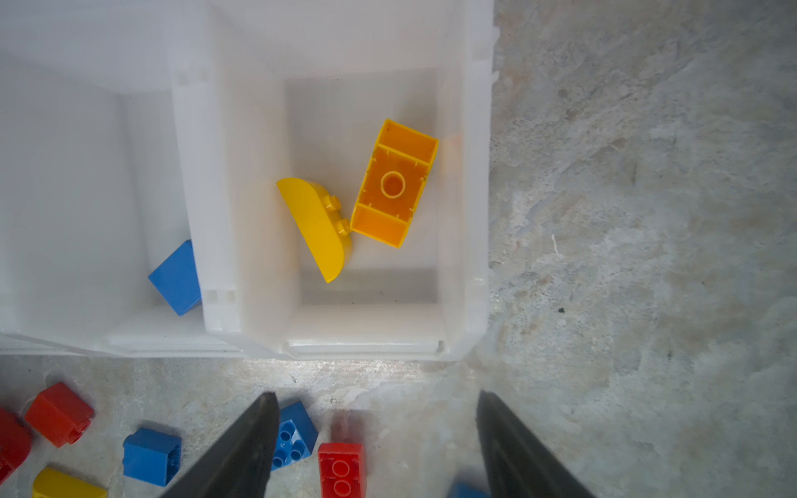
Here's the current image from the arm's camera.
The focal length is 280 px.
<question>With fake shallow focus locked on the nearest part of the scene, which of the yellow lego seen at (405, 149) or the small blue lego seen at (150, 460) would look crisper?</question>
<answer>The yellow lego</answer>
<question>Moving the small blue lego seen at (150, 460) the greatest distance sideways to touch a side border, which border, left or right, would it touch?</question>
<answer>Right</answer>
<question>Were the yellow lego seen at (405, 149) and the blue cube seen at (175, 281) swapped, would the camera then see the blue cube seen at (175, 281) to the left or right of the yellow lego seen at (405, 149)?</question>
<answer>Right</answer>
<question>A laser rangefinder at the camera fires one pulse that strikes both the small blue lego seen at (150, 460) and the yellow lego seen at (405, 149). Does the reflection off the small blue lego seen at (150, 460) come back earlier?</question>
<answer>No</answer>
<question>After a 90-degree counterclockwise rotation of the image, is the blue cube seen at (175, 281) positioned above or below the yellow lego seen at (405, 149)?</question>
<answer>Below</answer>
